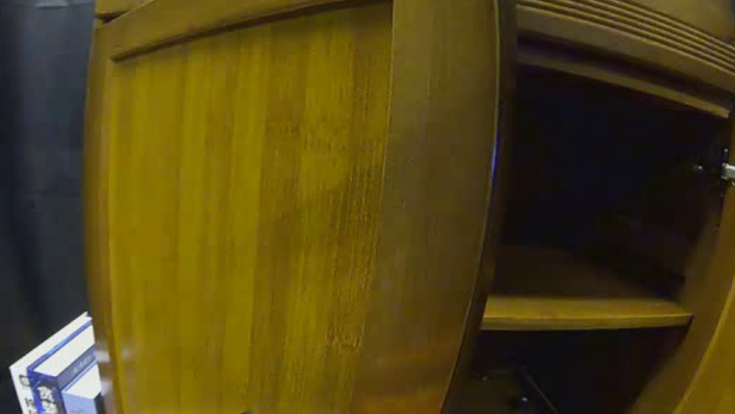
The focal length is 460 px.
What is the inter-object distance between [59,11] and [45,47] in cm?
7.9

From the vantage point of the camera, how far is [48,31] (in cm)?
56.4

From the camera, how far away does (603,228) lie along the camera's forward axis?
1.780ft

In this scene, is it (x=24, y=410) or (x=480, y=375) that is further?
(x=480, y=375)

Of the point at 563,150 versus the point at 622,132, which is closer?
the point at 622,132

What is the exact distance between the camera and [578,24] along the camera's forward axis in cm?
28.2

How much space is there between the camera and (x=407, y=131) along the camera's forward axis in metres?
0.14

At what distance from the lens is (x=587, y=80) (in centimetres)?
31.6

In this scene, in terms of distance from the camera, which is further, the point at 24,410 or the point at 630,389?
the point at 630,389

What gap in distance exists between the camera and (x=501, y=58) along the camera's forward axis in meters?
0.12

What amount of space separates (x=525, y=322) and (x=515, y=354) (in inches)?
19.68

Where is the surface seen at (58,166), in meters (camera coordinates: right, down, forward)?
(-0.511, -0.086, 0.619)

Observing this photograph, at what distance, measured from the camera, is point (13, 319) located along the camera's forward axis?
1.904 ft

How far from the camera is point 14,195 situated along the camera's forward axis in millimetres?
575

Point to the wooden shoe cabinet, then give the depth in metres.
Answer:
[609,18], 0.284 metres

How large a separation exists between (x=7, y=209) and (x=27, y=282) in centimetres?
15.5

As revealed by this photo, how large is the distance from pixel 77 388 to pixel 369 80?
0.40 m

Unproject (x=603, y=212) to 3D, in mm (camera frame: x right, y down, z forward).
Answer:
(323, 4, 548)
